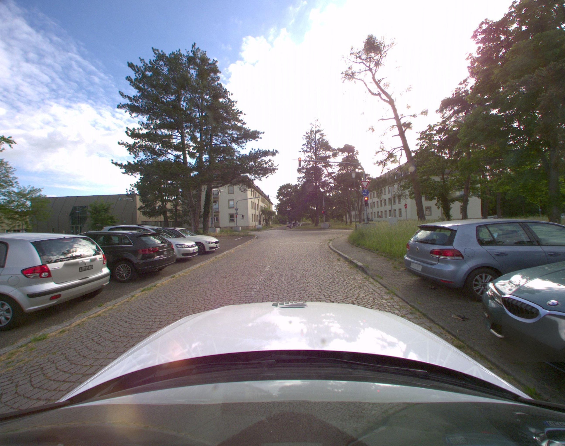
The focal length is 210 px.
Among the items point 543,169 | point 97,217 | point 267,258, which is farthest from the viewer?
point 97,217

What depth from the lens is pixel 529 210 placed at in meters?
63.4

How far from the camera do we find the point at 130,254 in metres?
5.88

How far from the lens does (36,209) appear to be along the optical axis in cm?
3103

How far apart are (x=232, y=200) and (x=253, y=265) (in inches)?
1850

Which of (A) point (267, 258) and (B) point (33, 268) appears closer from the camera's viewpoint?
(B) point (33, 268)

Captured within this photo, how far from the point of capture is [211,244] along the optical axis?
11.5m

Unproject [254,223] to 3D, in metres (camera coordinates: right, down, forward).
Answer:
(-9.10, 0.37, 60.26)

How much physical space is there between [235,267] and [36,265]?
4748mm

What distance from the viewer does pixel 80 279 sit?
405cm

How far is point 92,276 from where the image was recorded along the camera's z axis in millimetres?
4324

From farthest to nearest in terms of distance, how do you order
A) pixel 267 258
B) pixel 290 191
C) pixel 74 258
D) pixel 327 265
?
1. pixel 290 191
2. pixel 267 258
3. pixel 327 265
4. pixel 74 258

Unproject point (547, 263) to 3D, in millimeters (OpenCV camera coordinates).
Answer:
(3255, 511, 2631)

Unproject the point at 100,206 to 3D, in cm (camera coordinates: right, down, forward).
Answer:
(-3590, -293, 4072)

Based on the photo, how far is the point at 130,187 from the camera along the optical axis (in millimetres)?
24034

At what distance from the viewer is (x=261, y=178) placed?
23.5 meters

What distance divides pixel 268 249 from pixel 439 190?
74.6 ft

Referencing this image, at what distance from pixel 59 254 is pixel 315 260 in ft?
23.4

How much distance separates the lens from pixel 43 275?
3.52 meters

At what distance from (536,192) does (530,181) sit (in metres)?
1.18

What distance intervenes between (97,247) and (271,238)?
16.4 m

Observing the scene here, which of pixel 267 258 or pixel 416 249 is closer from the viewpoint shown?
pixel 416 249

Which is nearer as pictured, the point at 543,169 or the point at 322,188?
the point at 543,169
